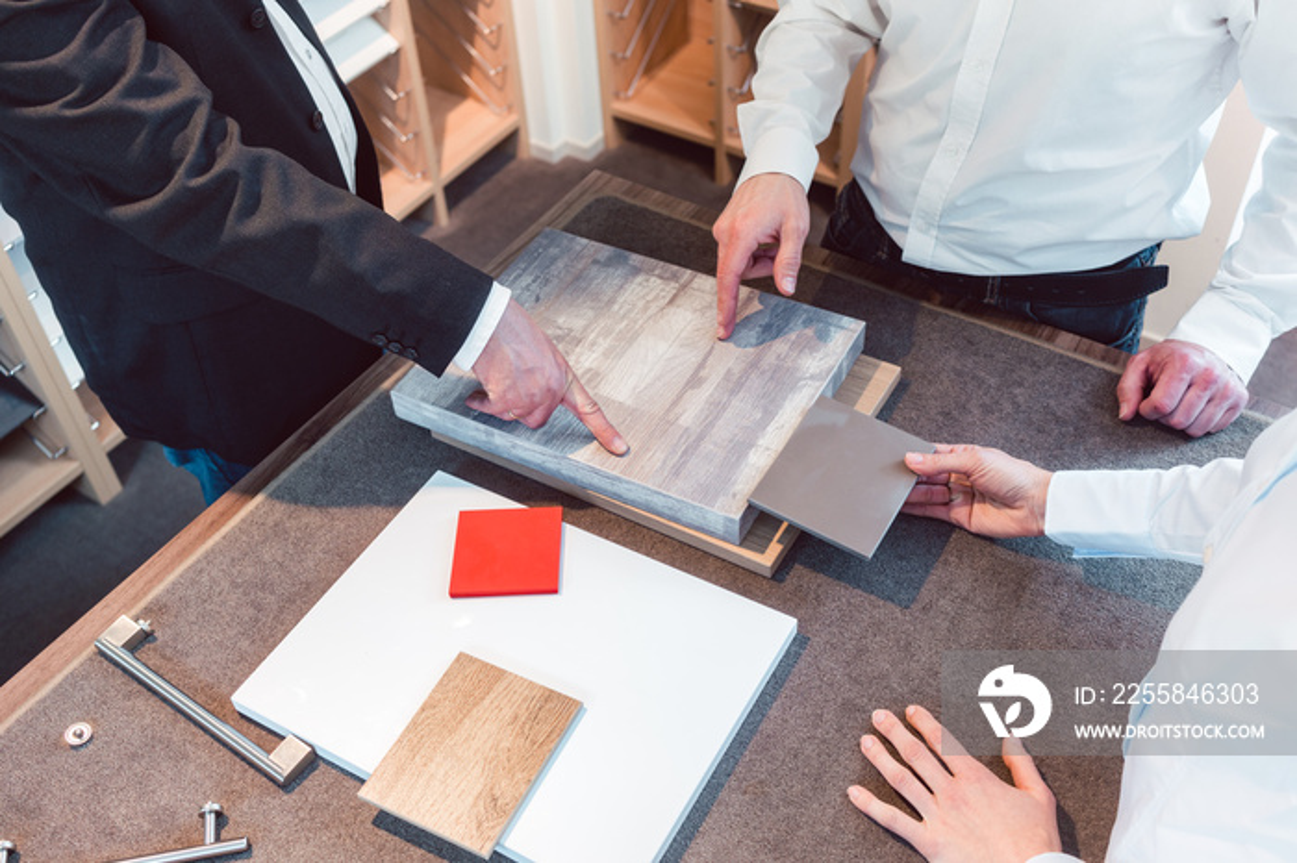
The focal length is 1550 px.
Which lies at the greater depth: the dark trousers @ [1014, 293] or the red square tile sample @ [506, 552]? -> dark trousers
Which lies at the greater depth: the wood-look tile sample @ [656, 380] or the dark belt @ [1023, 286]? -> dark belt
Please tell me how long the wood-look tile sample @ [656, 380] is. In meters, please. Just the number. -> 0.39
